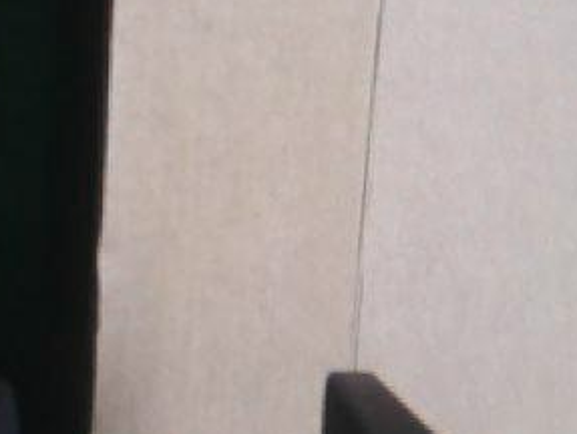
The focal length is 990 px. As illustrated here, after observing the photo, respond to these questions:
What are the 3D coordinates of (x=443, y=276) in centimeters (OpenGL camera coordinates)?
(3.8, -1.5, -25.4)

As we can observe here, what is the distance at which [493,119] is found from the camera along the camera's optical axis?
26.4 centimetres

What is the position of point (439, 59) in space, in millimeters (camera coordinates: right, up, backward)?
(35, 37, -237)

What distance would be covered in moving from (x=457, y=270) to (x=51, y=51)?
0.15 m

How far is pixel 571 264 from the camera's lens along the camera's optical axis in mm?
318

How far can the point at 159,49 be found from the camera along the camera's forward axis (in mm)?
153

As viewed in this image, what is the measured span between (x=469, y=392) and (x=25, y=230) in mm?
165

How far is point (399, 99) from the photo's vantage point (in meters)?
0.23

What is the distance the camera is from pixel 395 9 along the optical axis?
0.711 ft

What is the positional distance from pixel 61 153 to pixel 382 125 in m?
0.10

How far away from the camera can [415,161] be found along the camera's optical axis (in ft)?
0.77

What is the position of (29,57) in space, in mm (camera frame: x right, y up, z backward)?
(-36, 22, -133)

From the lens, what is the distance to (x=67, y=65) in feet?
0.46

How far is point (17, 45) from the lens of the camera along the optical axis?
0.430 feet

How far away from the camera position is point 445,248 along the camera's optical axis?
0.25 metres
